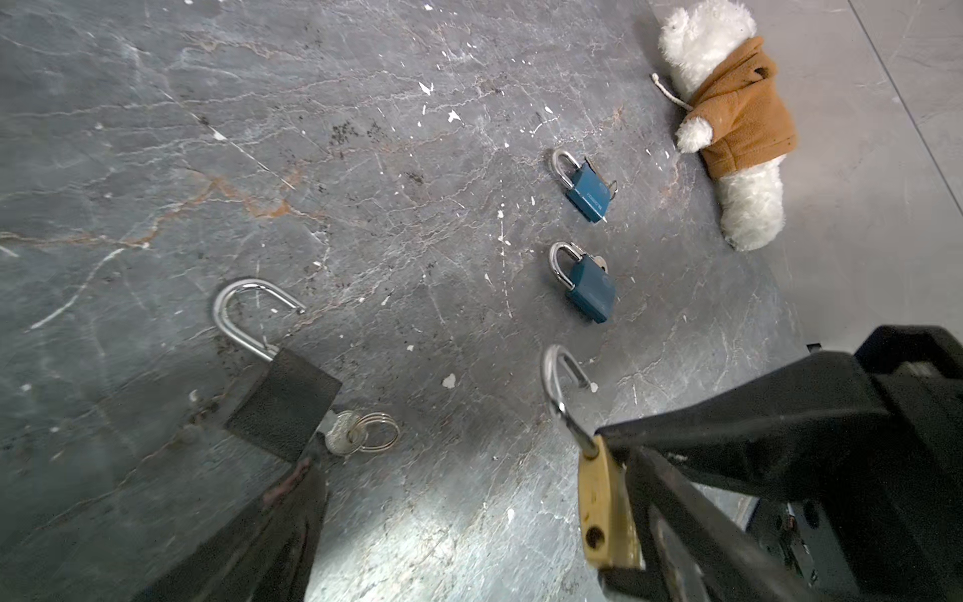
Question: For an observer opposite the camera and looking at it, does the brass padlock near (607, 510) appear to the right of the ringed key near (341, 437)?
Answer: no

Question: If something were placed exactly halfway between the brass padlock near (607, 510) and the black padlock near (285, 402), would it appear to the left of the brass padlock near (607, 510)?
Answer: yes

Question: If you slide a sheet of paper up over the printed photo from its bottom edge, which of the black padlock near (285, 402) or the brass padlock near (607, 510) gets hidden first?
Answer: the brass padlock

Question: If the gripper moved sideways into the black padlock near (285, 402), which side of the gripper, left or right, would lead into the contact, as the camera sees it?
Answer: left

